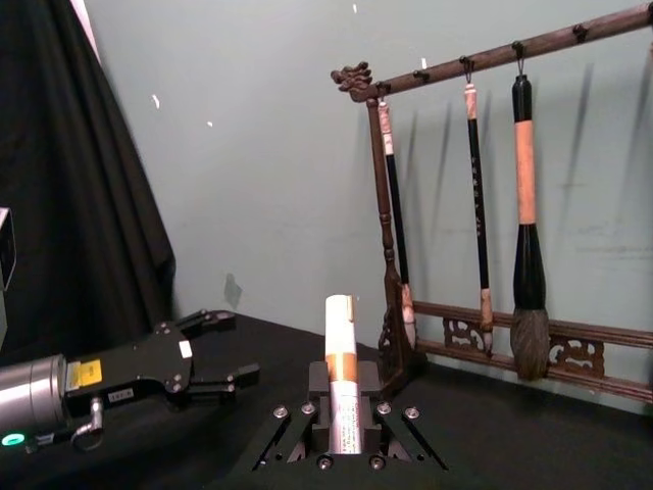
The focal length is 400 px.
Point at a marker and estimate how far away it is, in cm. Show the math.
Position in the image: (339, 352)
Edge pixels: (328, 375), (357, 374)
Span in the image = sqrt((357 - 328)^2 + (375 - 374)^2) = 29 px
Actual span ≈ 1.1 cm
Depth = focal length * actual span / span in the image = 400 * 1.1 / 29 = 15.2 cm
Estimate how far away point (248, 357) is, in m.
0.610
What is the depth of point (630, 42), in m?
0.309
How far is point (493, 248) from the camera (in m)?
0.426
